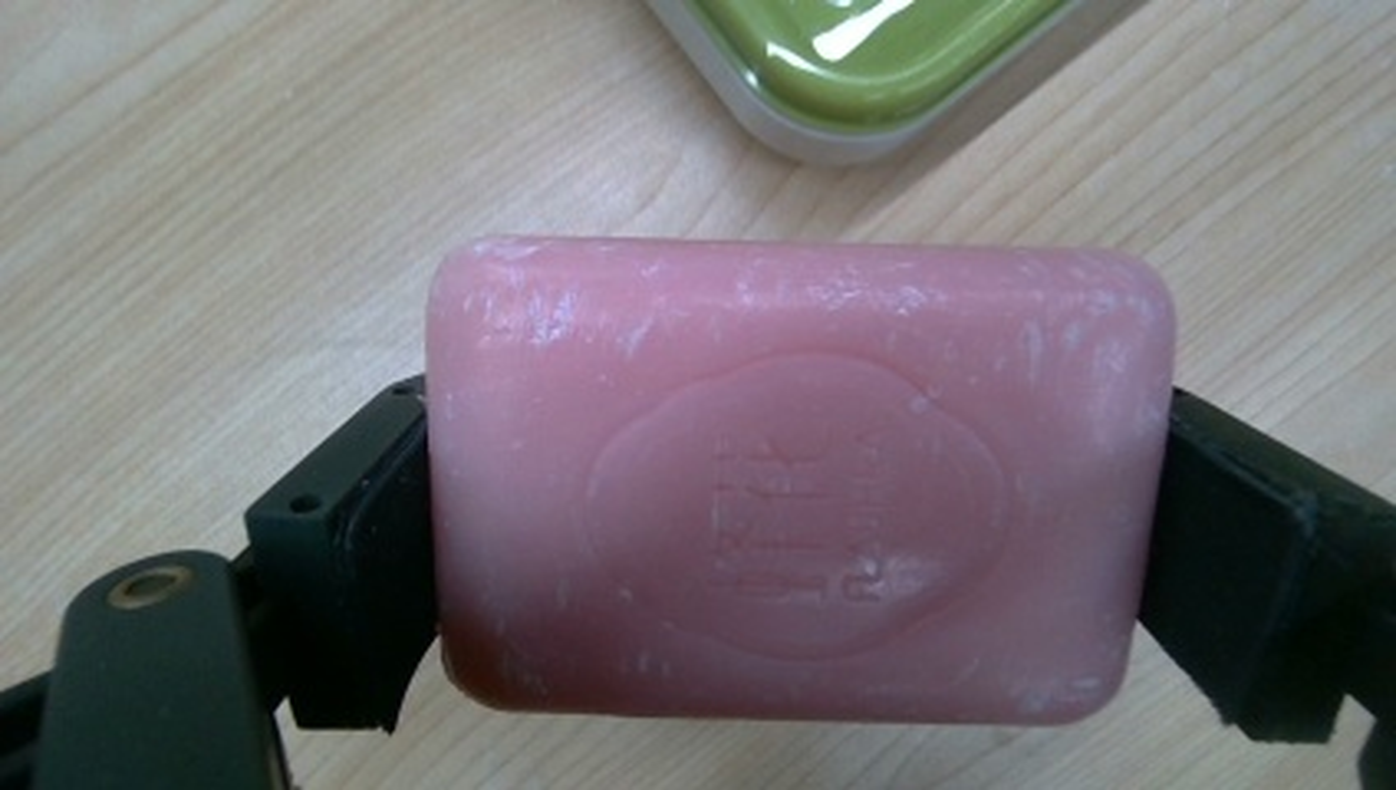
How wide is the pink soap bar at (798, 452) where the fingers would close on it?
I'd put it at 4.9 centimeters.
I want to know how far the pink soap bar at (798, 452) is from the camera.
7.1 centimeters, roughly.
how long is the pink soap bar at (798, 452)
My estimate is 7.6 centimeters.
